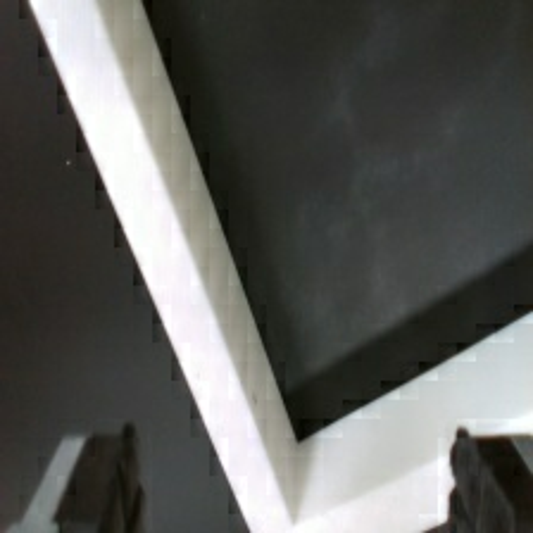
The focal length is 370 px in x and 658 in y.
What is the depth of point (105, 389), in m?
0.199
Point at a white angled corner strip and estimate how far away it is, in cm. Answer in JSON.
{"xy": [105, 55], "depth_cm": 12.7}
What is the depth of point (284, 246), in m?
0.165
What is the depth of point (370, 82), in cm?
14.3
